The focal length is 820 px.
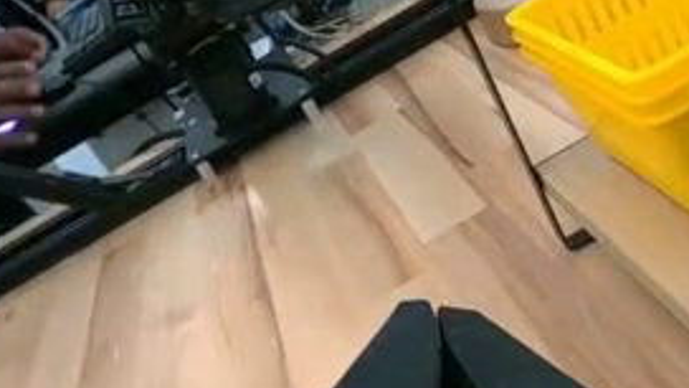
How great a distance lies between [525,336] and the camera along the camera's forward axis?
0.350 metres

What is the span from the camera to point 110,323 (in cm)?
57.8

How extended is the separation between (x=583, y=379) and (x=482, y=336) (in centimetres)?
23.8

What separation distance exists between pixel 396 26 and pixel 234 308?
0.376m

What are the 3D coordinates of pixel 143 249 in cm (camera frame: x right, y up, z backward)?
(-16.2, -4.5, -67.0)

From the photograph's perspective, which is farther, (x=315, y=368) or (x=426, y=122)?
(x=426, y=122)

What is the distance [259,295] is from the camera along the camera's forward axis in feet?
1.649

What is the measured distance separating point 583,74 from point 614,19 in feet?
0.244

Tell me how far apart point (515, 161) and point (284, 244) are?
6.31 inches

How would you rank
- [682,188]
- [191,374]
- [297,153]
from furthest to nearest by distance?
[297,153] → [191,374] → [682,188]

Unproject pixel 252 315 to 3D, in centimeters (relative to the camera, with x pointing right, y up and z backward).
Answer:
(-5.4, -7.1, -48.7)

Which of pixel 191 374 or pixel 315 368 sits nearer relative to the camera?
pixel 315 368

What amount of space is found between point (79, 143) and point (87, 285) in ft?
1.452

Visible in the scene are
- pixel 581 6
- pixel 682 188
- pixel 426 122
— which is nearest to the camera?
pixel 682 188

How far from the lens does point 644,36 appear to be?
0.339m

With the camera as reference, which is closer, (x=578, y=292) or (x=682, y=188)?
(x=682, y=188)

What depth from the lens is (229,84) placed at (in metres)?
0.724

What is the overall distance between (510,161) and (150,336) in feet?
0.827

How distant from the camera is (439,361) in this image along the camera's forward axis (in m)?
0.086

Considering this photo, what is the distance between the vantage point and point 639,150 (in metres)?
0.285

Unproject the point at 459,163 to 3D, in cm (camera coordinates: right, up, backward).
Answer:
(7.3, 1.9, -51.6)

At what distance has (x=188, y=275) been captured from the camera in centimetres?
58.1

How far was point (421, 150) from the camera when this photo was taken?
0.558 metres
